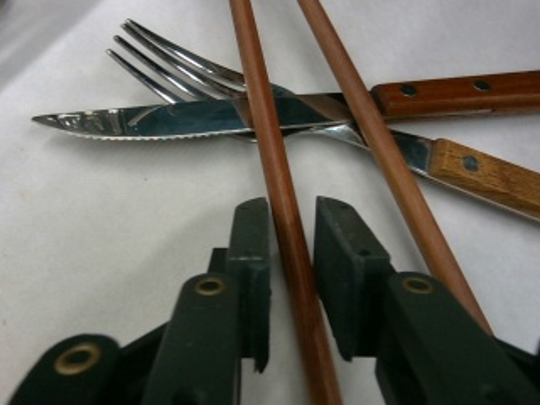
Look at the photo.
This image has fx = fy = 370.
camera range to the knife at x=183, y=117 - 110 mm
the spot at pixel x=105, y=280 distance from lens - 103 mm
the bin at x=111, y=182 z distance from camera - no bin in this image
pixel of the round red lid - not in view
